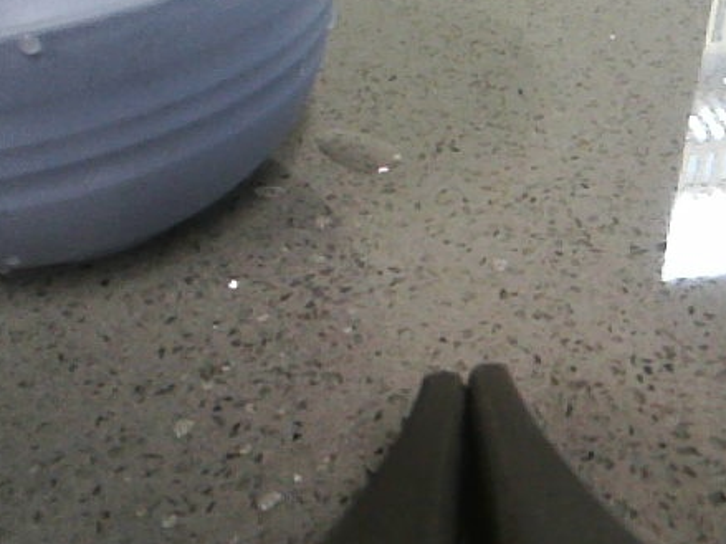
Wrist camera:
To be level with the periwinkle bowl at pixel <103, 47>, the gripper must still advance 0.9in.
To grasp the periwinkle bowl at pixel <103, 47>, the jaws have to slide left.
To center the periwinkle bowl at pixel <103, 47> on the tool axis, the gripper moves 2.1in to the left and 2.0in up.
